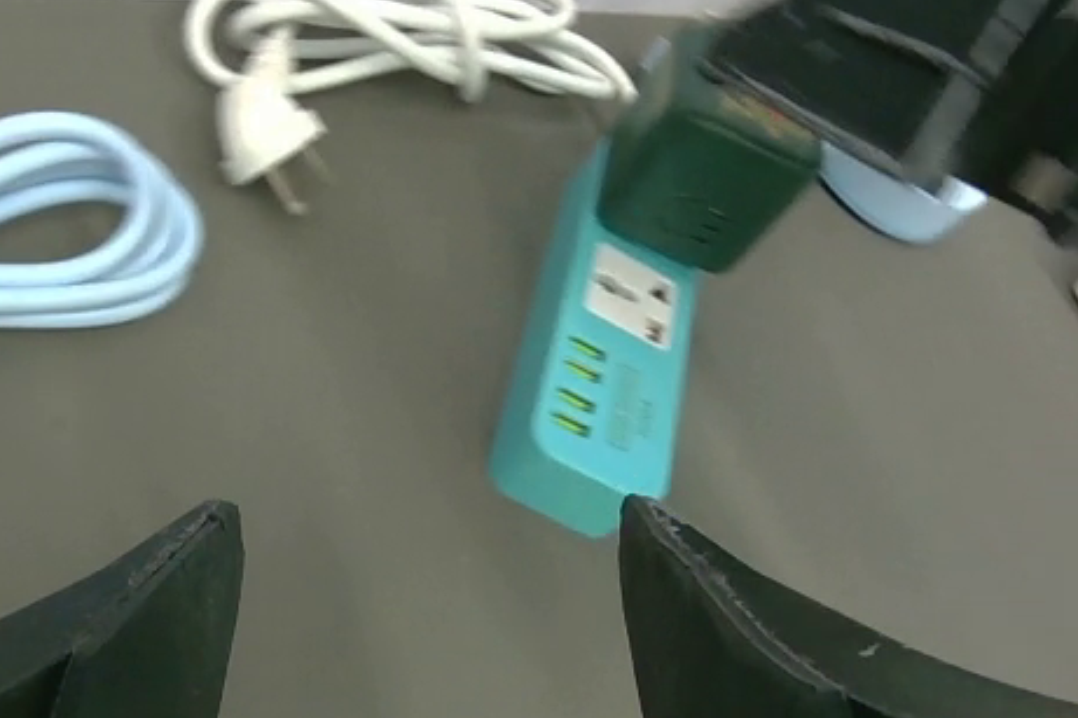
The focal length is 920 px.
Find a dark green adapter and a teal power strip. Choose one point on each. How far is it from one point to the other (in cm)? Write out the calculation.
Dark green adapter: pixel (707, 162), depth ≈ 29.5 cm
Teal power strip: pixel (588, 426), depth ≈ 28.3 cm
Difference across the image ≈ 9.5 cm
Depth difference = 29.5 − 28.3 = 1.2 cm
Total distance = √(difference across the image² + depth difference²) = √(9.5² + 1.2²) = 9.6 cm
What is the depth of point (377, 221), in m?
0.330
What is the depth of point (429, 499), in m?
0.285
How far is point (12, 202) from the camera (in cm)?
25.3
